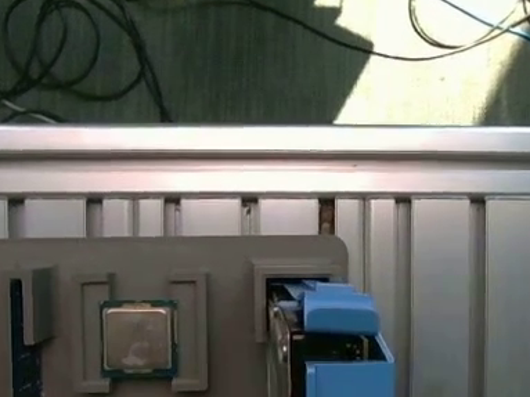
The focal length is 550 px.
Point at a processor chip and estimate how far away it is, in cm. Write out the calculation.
Position in the image: (139, 328)
Endpoints: (138, 301), (140, 376)
Size in the image = √((140 - 138)² + (376 - 301)²) = 75 px
Physical size ≈ 3.6 cm
Distance from the camera = focal length × physical size / size in the image = 550 × 3.6 / 75 = 26.4 cm
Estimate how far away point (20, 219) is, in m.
0.280
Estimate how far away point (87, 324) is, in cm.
26.5
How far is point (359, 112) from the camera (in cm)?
112.8
